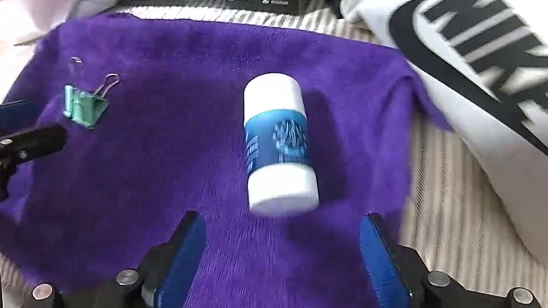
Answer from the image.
[request] What does the tube at [279, 146] measure lengthwise? I need it in inches. No need to be exact. Tell me briefly.
[reply] 3 inches or so.
[request] Verify: width of the tube at [279, 146] > 3 inches? Return a boolean.
[reply] false
